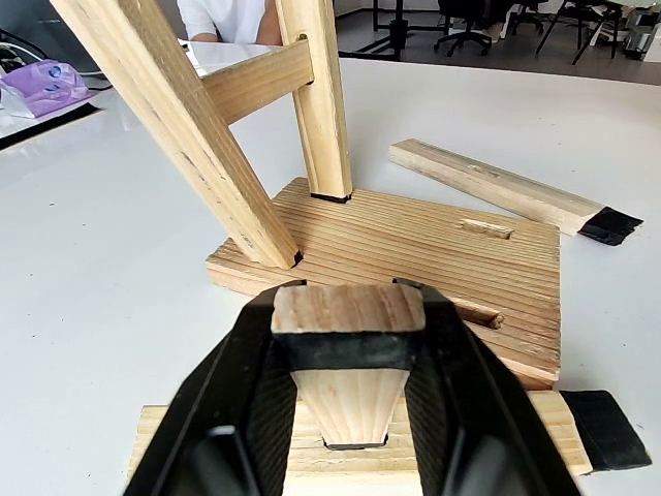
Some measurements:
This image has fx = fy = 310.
The short crossbar at <349, 311> and the surface at <577, 300> are 20.3 cm apart.
Looking through the camera, the short crossbar at <349, 311> is about 6.8 cm away.
The depth of the surface at <312, 167> is 25.2 cm.
Between the surface at <342, 392> and the surface at <577, 300>, the one that lies farther from the camera is the surface at <577, 300>.
The surface at <161, 396> has a depth from the camera of 17.2 cm.
In this photo, of the surface at <412, 326> and the surface at <545, 351>, the one closer to the camera is the surface at <412, 326>.
